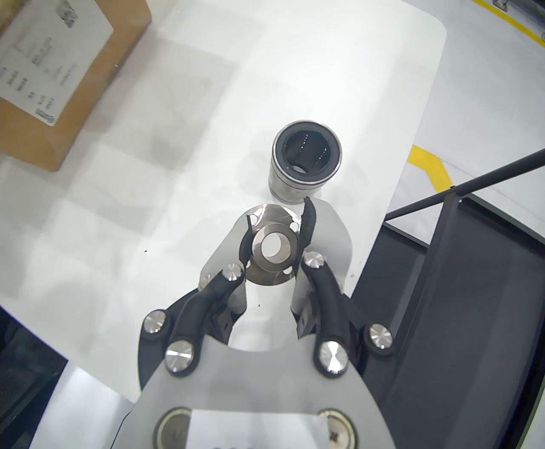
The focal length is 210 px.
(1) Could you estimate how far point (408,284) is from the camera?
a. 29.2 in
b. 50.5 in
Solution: a
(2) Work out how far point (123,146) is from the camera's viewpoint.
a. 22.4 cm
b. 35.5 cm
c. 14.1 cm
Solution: a
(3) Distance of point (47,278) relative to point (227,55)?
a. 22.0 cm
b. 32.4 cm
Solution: b
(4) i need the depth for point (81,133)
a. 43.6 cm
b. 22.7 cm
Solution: b
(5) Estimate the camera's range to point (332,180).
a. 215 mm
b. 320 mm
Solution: a
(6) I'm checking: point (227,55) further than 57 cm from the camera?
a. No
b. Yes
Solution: a
